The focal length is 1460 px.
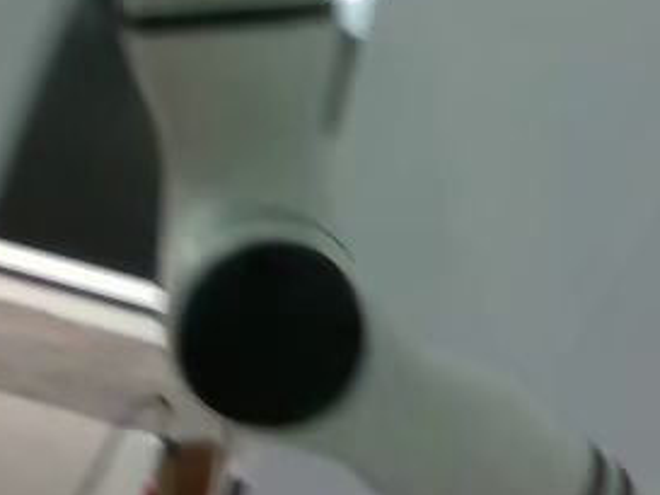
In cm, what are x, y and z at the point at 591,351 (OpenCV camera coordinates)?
(12.6, 5.0, 70.8)

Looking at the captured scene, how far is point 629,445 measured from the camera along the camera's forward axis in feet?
2.292

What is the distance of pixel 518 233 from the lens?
0.722 meters

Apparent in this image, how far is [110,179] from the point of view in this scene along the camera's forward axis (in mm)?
3503

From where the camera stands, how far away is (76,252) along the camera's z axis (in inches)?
138.59

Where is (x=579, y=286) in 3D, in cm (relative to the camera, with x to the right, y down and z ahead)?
(12.2, 1.9, 71.4)

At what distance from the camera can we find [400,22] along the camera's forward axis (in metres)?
0.740

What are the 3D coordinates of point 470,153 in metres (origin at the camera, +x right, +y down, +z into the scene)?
(0.070, -0.047, 0.729)

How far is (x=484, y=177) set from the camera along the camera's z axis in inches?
28.61

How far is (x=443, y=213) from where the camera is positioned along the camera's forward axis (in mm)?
729

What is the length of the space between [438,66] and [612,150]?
0.097 meters

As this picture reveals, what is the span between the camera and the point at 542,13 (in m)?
0.728

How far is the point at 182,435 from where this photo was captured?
156.6 cm
